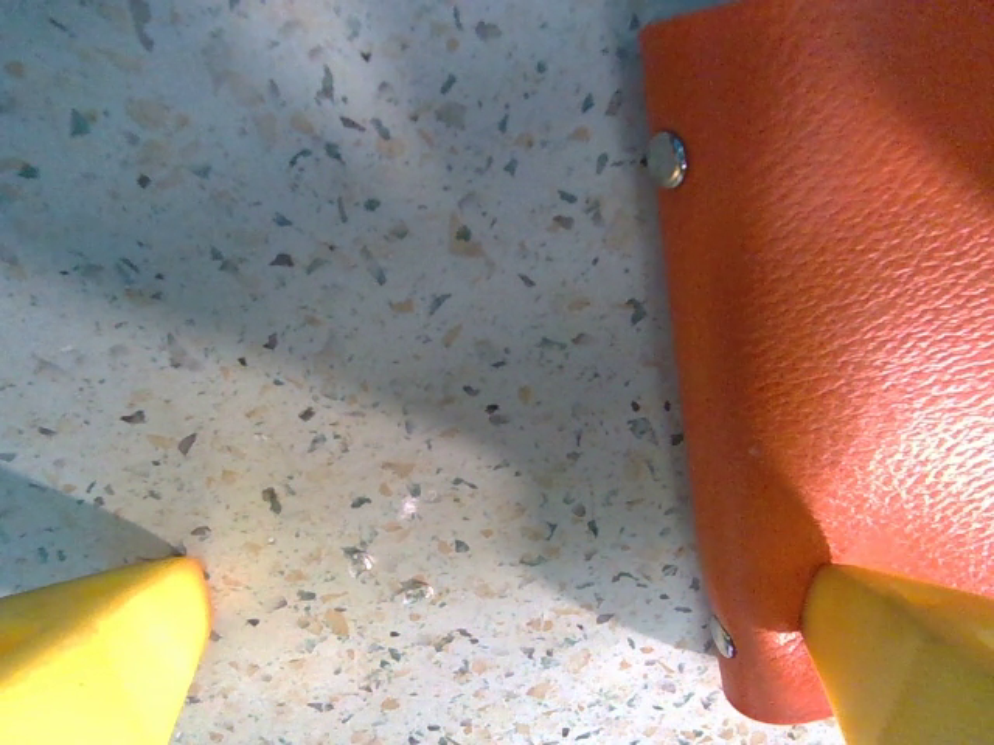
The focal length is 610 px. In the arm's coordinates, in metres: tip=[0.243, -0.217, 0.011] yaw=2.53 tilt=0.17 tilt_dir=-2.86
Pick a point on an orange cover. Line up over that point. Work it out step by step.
Orange cover: at (830, 216)
Spot straight below the gripper: (502, 576)
Offset right in the picture ≈ 0.034 m
Offset up in the picture ≈ 0.057 m
Picture right, in the arm's axes = (cos(yaw), sin(yaw)) = (cos(2.53), sin(2.53)) = (-0.819, 0.574)
Picture up, in the arm's axes = (-sin(yaw), cos(yaw)) = (-0.574, -0.819)
Move = offset right · picture right + offset up · picture up = 0.034 · (-0.819, 0.574) + 0.057 · (-0.574, -0.819) = (-0.061, -0.027) m
Goal = tip + move = (0.243, -0.217) + (-0.061, -0.027) = (0.182, -0.244) m
Distance to move = √((-0.061)² + (-0.027)²) = 0.067 m
Lined up to begin with (within 0.02 m)? 0.067 ≥ 0.02, so no
